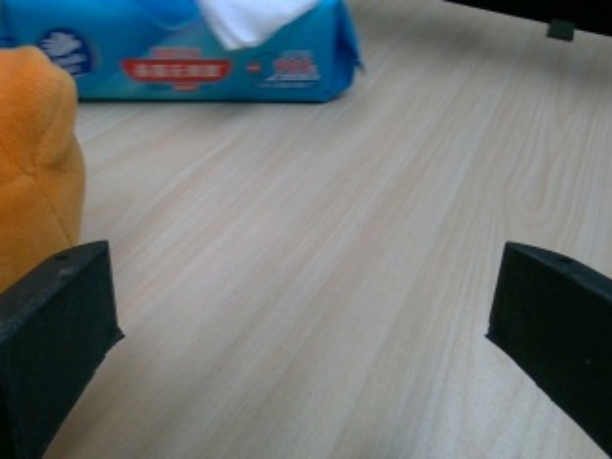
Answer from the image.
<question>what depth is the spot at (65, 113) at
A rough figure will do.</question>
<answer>The camera is 9cm from the spot at (65, 113).</answer>
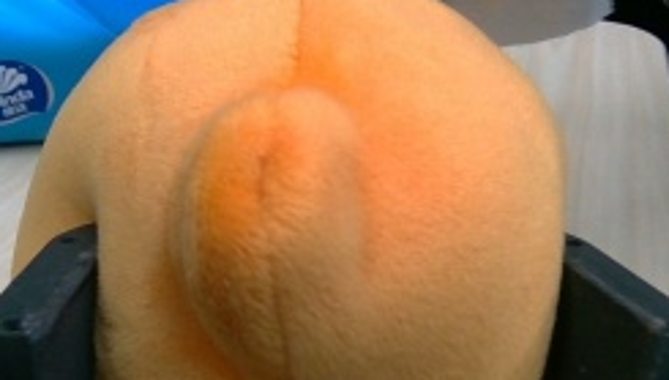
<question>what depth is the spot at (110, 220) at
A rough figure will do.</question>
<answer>The camera is 7cm from the spot at (110, 220).</answer>
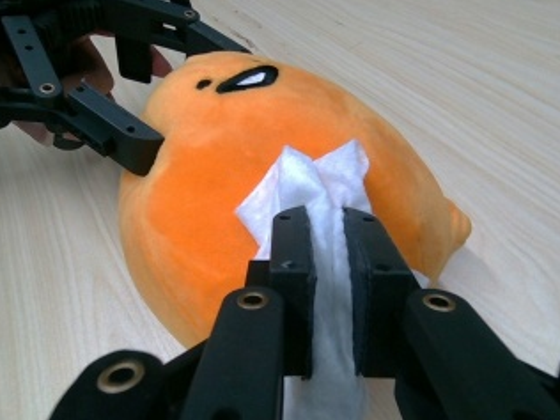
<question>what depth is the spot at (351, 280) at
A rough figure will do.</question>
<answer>The camera is 9cm from the spot at (351, 280).</answer>
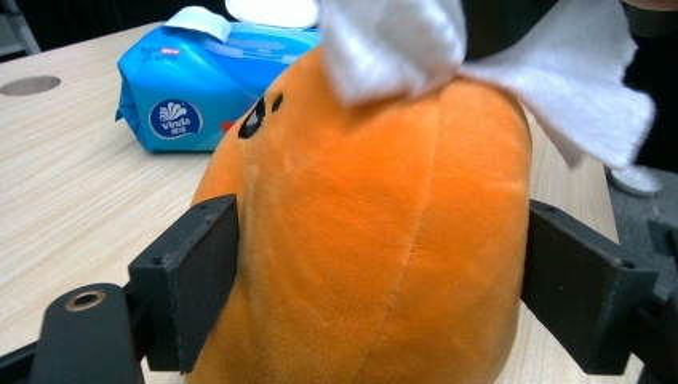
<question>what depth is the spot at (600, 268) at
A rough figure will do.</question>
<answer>The camera is 6cm from the spot at (600, 268).</answer>
